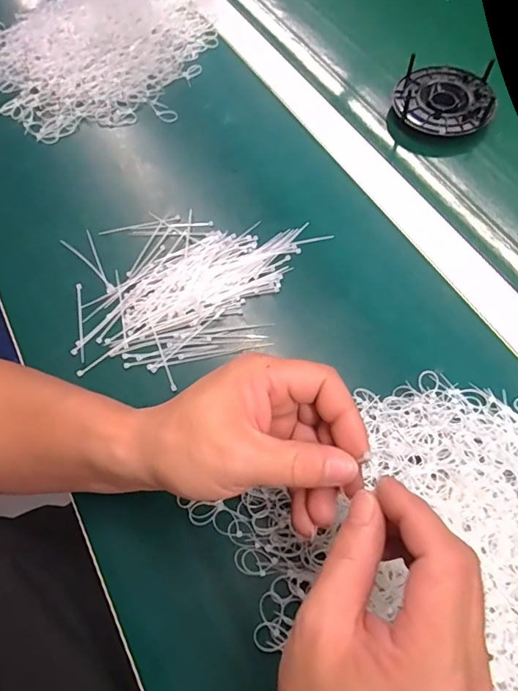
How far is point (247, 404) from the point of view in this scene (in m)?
0.231

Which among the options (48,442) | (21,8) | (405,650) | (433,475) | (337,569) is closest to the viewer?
(405,650)

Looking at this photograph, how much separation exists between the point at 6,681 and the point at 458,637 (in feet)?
0.732

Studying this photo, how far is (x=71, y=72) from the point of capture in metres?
0.517

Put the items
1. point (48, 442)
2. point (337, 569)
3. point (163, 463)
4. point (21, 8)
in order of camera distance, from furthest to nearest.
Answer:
1. point (21, 8)
2. point (48, 442)
3. point (163, 463)
4. point (337, 569)

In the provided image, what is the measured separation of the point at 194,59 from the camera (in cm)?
53.1

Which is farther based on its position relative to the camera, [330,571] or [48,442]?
[48,442]

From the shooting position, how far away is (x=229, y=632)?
0.930 feet

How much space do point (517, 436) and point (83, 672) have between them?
0.314 meters

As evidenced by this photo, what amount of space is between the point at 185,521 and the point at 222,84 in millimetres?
464

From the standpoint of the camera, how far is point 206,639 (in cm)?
28.2

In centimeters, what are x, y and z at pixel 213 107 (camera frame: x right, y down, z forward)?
(-4.9, -26.0, 48.9)

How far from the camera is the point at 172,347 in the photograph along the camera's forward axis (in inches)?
14.60

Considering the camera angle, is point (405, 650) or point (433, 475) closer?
point (405, 650)

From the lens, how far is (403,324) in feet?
1.203

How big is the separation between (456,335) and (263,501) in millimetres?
201

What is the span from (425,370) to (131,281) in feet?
0.856

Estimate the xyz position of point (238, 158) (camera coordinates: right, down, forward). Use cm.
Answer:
(-2.1, -19.0, 45.5)

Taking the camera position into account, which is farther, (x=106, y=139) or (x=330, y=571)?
(x=106, y=139)

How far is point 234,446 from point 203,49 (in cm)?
51.7

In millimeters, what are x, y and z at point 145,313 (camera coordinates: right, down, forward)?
(-97, -28, 384)

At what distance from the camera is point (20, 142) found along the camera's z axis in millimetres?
495

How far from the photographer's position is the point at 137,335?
0.376 m
